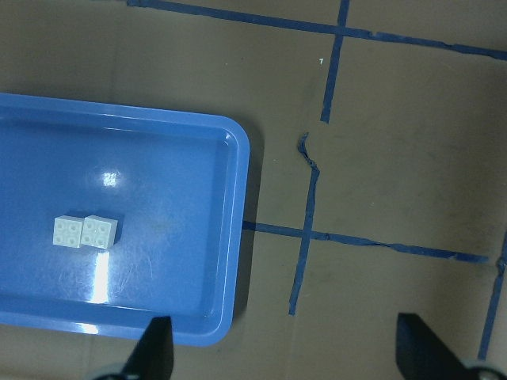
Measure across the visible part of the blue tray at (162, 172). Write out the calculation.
Actual size ≈ 27.0 cm
Edges: (102, 334), (126, 106)
Size in the image = √((126 − 102)² + (334 − 106)²) = 229 px
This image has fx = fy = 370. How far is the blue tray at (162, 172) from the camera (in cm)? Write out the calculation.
Depth = focal length × actual size ÷ size in the image = 370 × 27.0 ÷ 229 = 43.6 cm
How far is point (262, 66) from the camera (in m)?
0.431
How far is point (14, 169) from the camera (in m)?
0.450
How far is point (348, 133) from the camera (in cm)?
43.5
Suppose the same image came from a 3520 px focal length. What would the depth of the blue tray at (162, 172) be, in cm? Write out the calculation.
Depth = focal length × actual size ÷ size in the image = 3520 × 27.0 ÷ 229 = 415.0 cm
